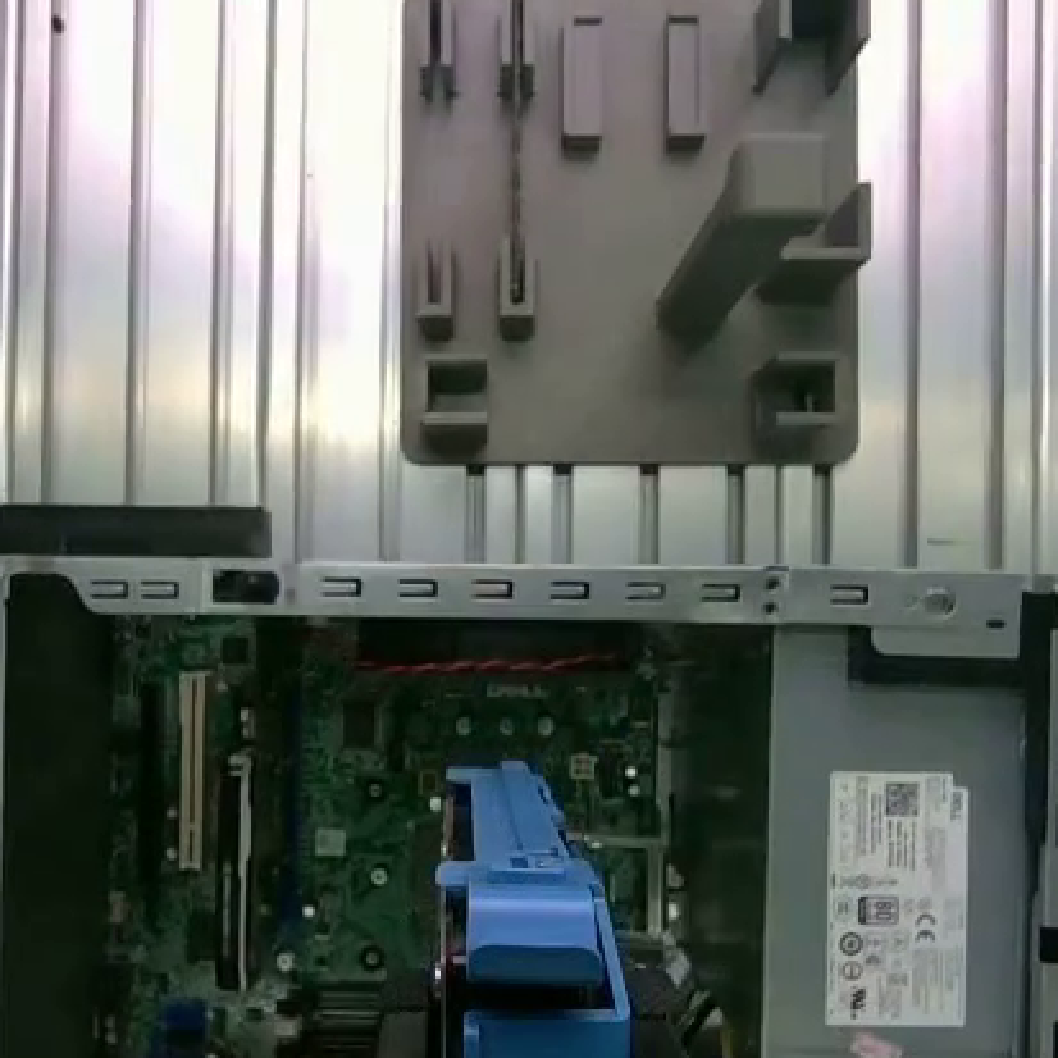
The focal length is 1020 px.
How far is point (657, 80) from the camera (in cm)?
46.1
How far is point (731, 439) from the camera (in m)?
0.46
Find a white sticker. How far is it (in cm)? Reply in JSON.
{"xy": [897, 923], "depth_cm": 30.9}
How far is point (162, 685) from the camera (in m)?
0.45
